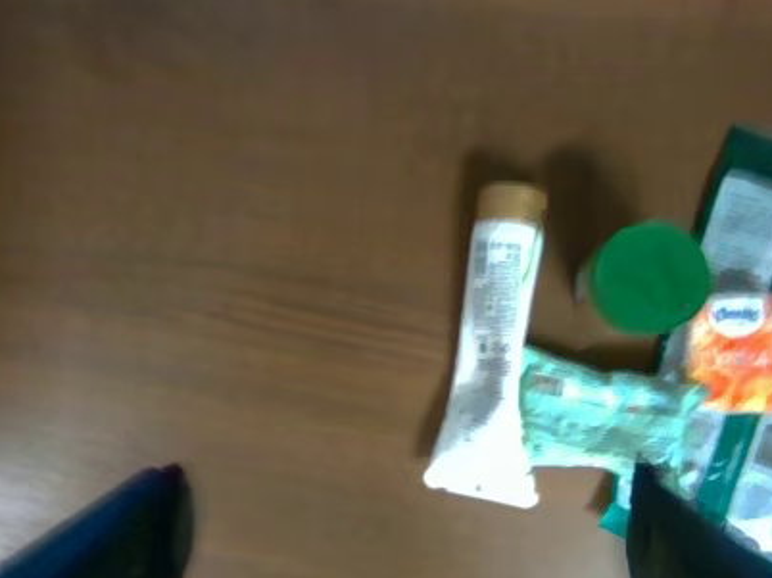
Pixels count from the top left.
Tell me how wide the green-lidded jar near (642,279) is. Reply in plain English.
Around 2.7in across.
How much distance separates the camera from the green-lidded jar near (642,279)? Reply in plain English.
Depth: 14.3in.
